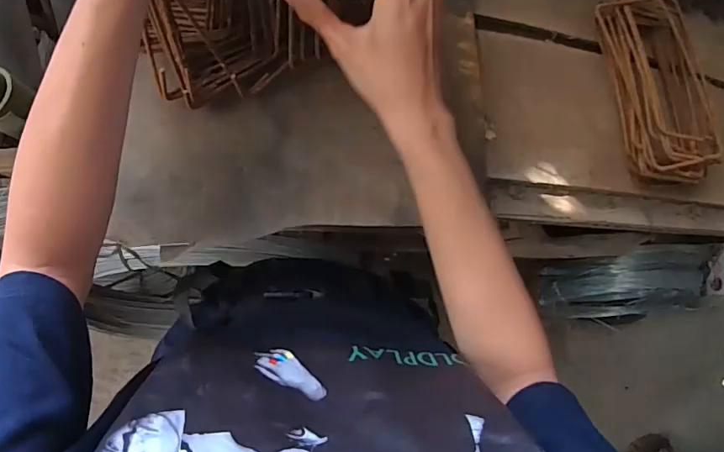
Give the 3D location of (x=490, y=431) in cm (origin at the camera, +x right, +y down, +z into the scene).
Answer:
(7.7, 11.3, 26.9)

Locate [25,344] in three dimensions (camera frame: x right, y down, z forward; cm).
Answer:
(-17.0, 6.4, 22.2)

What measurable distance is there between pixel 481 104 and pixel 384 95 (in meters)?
0.179

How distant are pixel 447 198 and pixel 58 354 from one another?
27.5cm

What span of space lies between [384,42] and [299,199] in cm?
16.7

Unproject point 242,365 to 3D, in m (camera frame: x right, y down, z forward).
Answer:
(-0.078, 0.094, 0.332)

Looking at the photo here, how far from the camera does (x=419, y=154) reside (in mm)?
364

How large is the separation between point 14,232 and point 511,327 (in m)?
0.354

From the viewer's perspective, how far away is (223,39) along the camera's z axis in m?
0.434

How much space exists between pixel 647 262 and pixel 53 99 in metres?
0.941

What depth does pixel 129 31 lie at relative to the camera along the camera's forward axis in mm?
258

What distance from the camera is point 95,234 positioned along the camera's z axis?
29.2 cm

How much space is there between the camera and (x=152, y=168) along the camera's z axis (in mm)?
437

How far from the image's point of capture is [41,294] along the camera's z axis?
0.246 m

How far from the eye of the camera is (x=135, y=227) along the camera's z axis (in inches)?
17.38

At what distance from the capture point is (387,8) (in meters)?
0.333

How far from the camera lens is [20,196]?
25.4cm
